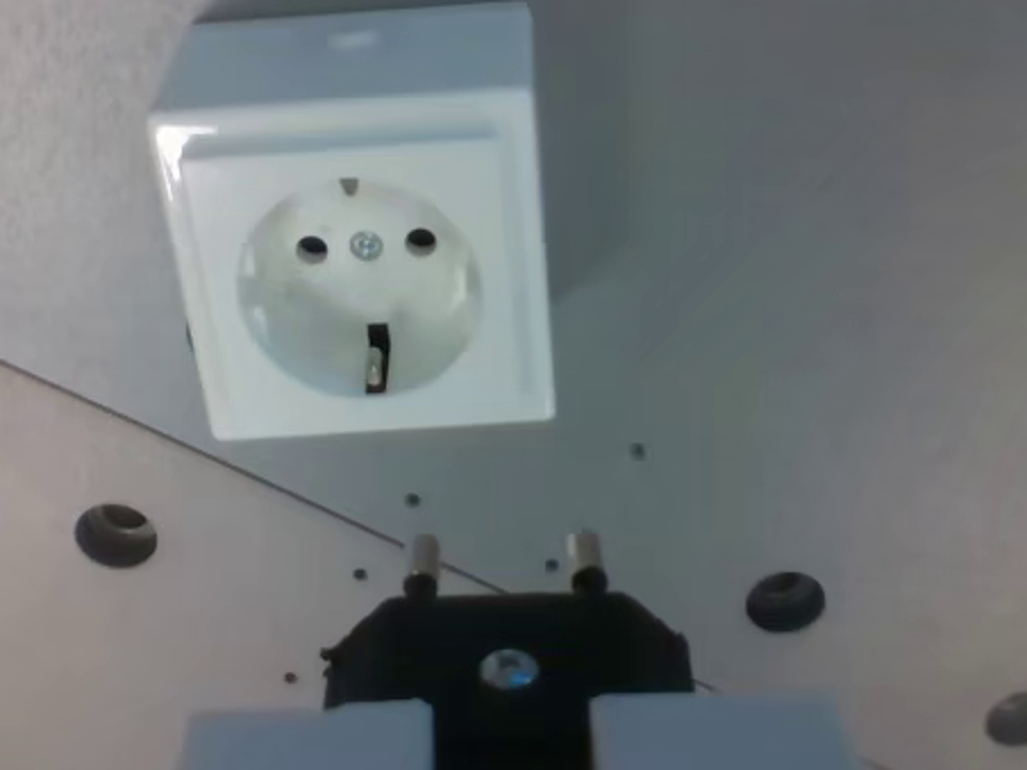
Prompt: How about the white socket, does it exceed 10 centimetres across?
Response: no

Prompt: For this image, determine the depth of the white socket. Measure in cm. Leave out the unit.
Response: 21.6

